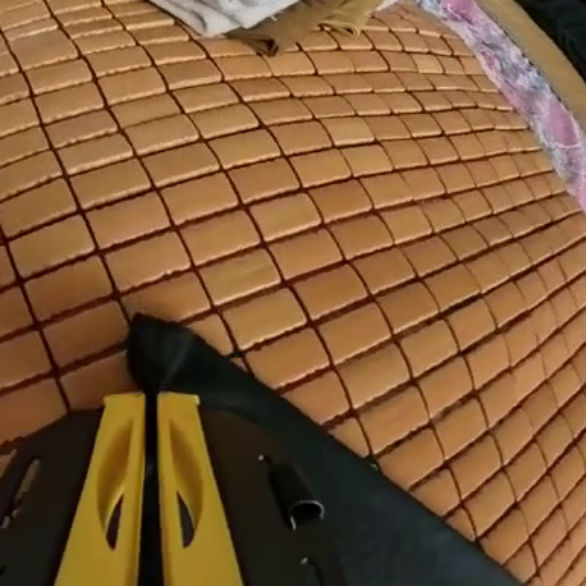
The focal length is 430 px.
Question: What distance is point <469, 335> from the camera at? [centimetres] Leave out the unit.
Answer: 26.6

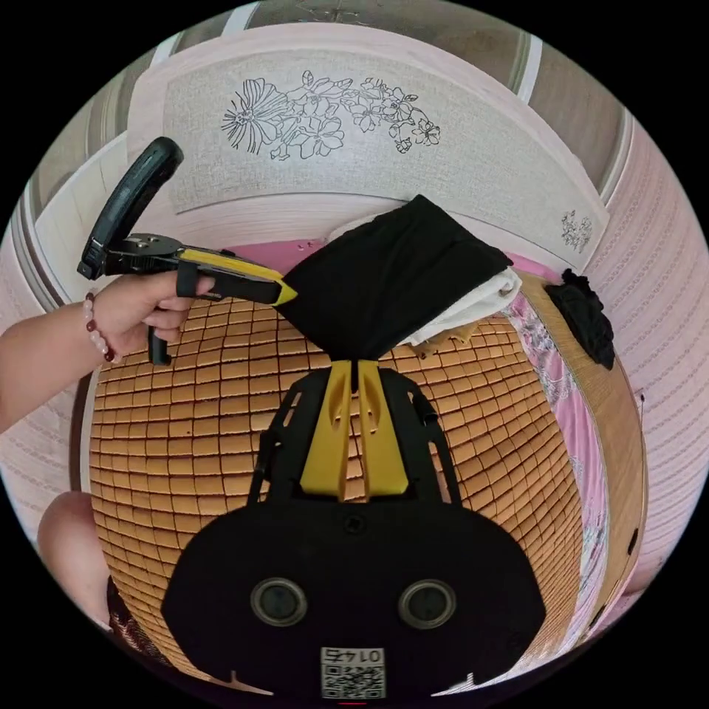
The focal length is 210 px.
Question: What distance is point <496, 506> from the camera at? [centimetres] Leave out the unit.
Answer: 21.5

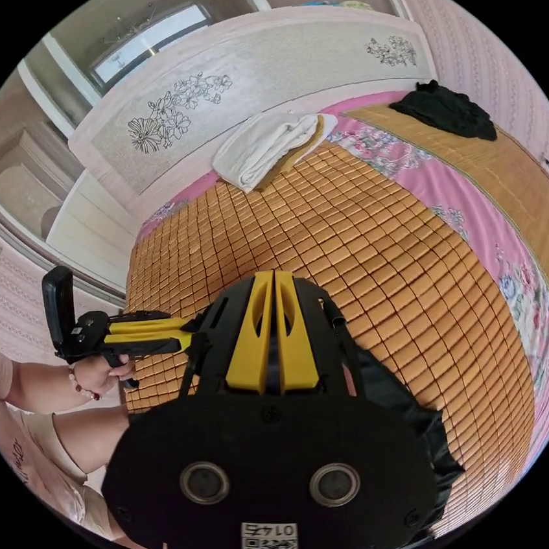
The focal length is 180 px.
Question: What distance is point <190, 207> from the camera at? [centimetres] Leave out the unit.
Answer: 56.6

